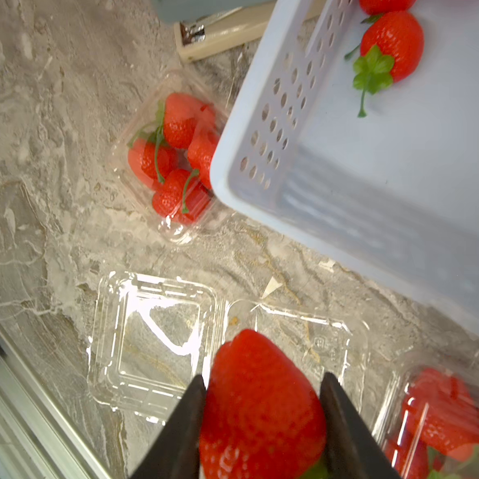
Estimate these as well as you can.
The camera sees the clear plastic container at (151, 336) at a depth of 248 millimeters.
